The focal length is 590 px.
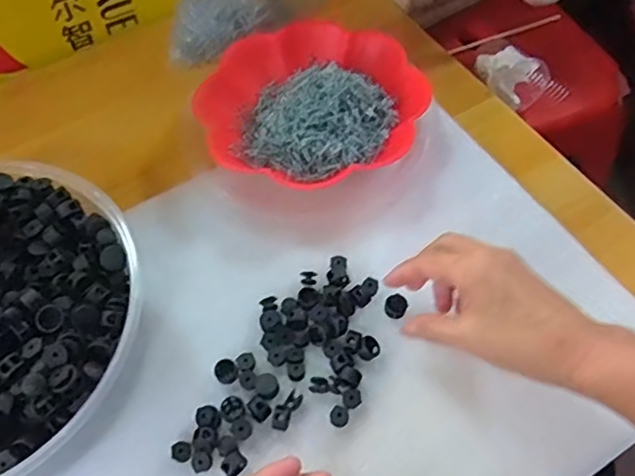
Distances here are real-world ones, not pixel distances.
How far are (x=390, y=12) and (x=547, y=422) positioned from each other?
0.48 metres

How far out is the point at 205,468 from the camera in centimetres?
42.3

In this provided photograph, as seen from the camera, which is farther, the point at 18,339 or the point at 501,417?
the point at 501,417

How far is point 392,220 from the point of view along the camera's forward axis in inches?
20.83

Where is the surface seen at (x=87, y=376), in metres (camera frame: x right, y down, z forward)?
(-0.142, 0.086, 0.367)

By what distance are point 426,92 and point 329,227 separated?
157 millimetres

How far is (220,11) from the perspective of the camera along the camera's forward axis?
23.48 inches

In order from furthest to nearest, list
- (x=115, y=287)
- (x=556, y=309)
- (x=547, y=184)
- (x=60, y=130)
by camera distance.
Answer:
1. (x=60, y=130)
2. (x=547, y=184)
3. (x=115, y=287)
4. (x=556, y=309)

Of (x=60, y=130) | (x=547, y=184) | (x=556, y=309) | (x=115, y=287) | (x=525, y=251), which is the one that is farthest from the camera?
(x=60, y=130)

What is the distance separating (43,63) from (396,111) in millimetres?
416

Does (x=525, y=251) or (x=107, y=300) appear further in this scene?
(x=525, y=251)

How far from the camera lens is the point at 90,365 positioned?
1.222 feet

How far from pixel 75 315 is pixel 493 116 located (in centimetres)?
44.9

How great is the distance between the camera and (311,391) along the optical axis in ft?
1.48

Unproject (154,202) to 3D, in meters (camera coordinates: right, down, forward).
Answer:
(-0.151, -0.033, 0.546)

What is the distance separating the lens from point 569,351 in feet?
1.18

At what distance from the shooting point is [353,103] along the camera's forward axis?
0.55 m

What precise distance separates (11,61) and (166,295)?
1.198 ft

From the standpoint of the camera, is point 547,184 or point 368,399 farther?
point 547,184

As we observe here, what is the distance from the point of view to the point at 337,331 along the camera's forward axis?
468mm

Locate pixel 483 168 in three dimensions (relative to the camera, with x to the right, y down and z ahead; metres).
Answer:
(0.155, -0.065, 0.551)

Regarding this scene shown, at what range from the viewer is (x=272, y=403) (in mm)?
444

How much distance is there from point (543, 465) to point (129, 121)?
1.764 feet
